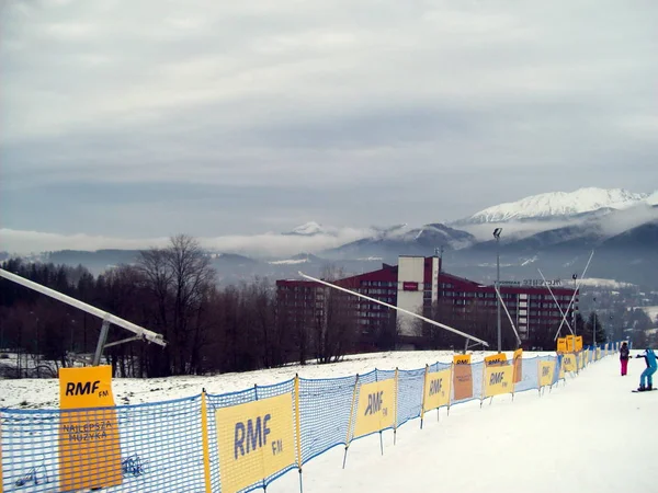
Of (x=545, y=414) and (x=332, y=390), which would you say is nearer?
(x=332, y=390)

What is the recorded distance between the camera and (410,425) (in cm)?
1830

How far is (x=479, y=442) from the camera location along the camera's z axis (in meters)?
15.5

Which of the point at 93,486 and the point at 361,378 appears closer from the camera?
the point at 93,486

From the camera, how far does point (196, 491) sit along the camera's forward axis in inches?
388

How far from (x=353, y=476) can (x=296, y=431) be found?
1392 mm

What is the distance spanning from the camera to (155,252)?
76.2m

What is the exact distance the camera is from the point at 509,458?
530 inches

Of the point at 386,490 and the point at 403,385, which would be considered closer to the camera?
the point at 386,490

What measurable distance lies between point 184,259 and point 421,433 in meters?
59.7

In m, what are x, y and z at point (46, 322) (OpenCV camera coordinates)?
(-29.51, 7.96, 77.94)

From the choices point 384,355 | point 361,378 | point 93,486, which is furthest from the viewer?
point 384,355

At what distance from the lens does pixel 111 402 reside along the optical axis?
12.3m

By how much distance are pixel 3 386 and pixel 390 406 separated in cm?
2994

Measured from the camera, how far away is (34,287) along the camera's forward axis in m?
18.5

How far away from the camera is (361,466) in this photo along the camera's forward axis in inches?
515

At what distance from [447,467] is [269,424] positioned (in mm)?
3761

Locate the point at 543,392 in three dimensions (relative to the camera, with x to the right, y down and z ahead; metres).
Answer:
(8.08, 5.52, 28.12)

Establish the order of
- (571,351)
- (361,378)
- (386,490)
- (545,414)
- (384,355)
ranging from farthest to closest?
(384,355), (571,351), (545,414), (361,378), (386,490)

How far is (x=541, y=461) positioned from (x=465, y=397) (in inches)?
375

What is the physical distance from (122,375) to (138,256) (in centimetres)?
1566

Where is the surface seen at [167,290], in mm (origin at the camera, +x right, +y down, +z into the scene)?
(-15628, 4291, 72062)

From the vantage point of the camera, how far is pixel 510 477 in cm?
1190
